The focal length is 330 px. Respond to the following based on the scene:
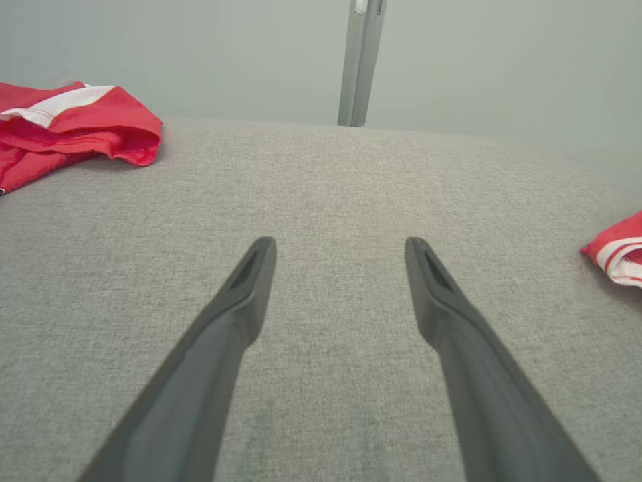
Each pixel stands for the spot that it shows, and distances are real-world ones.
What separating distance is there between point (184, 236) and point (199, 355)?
17.2 cm

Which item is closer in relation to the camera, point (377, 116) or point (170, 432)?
point (170, 432)

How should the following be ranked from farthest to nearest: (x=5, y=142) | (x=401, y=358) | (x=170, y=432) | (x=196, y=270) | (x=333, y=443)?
(x=5, y=142) → (x=196, y=270) → (x=401, y=358) → (x=333, y=443) → (x=170, y=432)

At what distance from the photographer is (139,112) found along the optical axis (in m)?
0.345

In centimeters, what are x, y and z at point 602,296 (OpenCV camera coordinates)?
(19.4, 3.8, 21.5)

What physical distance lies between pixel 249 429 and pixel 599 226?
32.2 centimetres

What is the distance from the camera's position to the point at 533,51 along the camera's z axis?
0.688 meters

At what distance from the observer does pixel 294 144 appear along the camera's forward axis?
1.146ft

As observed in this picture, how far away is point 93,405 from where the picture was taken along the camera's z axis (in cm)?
14.7

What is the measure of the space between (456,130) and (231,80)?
1.782 ft

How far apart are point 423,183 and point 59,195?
301 mm

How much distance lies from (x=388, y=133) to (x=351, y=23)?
355mm

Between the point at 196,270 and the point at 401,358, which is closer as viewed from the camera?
the point at 401,358

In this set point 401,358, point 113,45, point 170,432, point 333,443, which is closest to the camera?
point 170,432

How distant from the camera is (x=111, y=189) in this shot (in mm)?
258

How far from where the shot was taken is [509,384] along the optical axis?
6.0cm

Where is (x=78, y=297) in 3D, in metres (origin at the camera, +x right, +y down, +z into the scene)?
(-0.136, 0.032, 0.183)

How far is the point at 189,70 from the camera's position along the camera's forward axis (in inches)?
25.06

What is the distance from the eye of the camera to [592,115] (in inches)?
31.75

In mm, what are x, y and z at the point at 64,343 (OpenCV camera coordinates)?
(-129, 52, 164)

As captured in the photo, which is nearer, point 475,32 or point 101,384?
point 101,384

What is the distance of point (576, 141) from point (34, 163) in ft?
3.722

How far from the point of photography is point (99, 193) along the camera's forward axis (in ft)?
0.829
